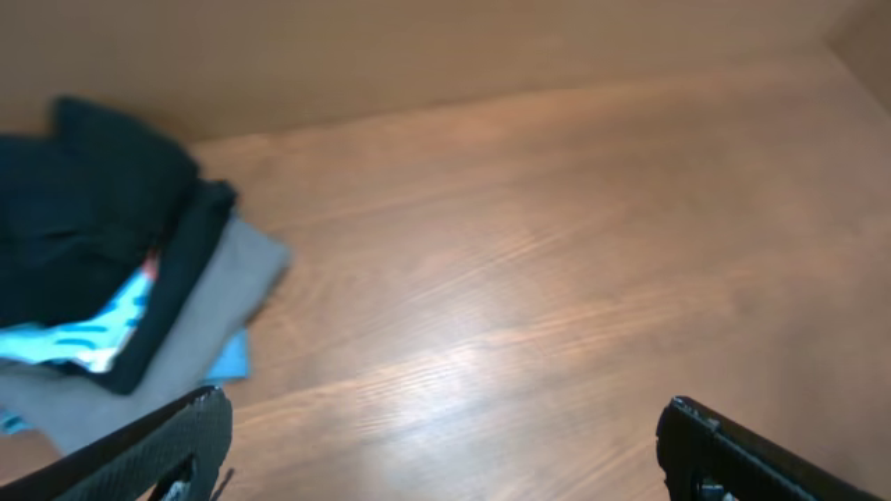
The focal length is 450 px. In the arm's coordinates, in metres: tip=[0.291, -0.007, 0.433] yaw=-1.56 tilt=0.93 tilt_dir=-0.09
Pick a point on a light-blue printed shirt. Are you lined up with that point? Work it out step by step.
Light-blue printed shirt: at (98, 334)
Where the gripper would land if lowered straight down: (390, 464)
Error right in the picture ≈ -0.267 m
Error up in the picture ≈ 0.097 m
Picture right, in the arm's axes = (cos(yaw), sin(yaw)) = (cos(-1.56), sin(-1.56)) = (0.011, -1.000)
Picture up, in the arm's axes = (-sin(yaw), cos(yaw)) = (1.000, 0.011)
Move = error right * picture right + error up * picture up = -0.267 * (0.011, -1.000) + 0.097 * (1.000, 0.011) = (0.094, 0.268) m
Goal = tip + move = (0.291, -0.007) + (0.094, 0.268) = (0.385, 0.261) m
Length of the move = sqrt(0.094^2 + 0.268^2) = 0.284 m
Lined up (within 0.02 m)? 0.284 >= 0.02, so no
